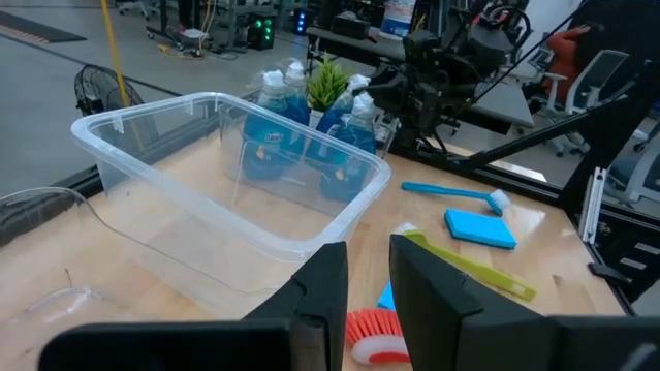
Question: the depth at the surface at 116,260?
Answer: 35.6 centimeters

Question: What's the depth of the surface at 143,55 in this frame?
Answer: 376.5 centimeters

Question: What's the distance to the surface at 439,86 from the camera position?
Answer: 48.7 centimeters

